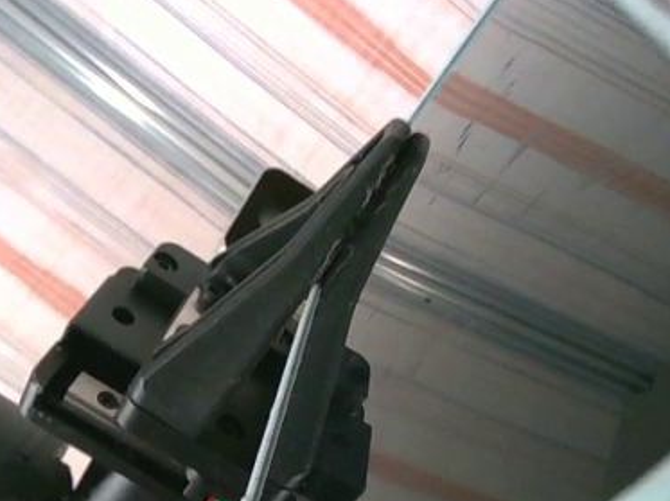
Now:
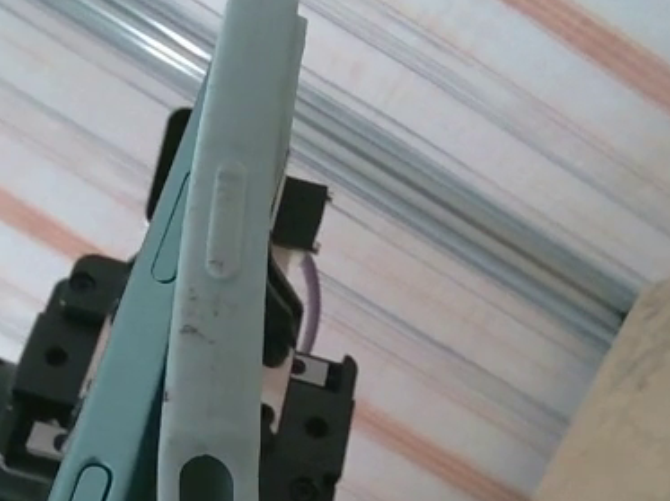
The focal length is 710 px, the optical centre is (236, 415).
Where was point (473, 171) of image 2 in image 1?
hidden
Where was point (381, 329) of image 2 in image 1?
hidden
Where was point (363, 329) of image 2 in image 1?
hidden
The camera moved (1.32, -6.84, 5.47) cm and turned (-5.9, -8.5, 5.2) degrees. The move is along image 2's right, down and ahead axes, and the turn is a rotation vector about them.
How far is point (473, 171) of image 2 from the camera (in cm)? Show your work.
In image 1: hidden, so can't triangulate
Depth by eye ≈ 74.6 cm
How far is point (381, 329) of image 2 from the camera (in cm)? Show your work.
In image 1: hidden, so can't triangulate
Depth by eye ≈ 80.8 cm
